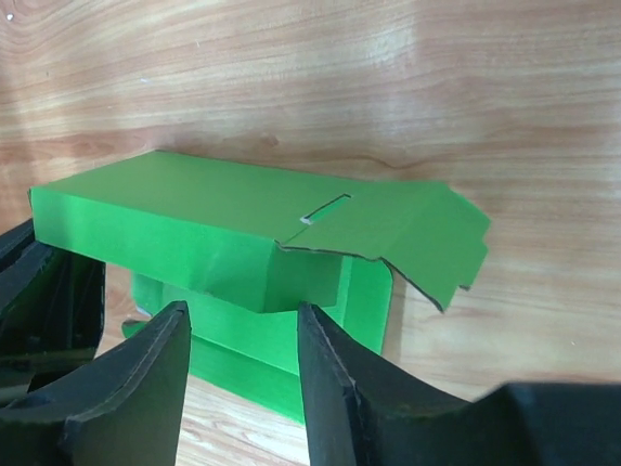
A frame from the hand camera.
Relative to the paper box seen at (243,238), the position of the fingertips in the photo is lower.
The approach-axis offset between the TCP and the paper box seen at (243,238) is 1.5 cm.
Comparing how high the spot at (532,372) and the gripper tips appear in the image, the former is lower.
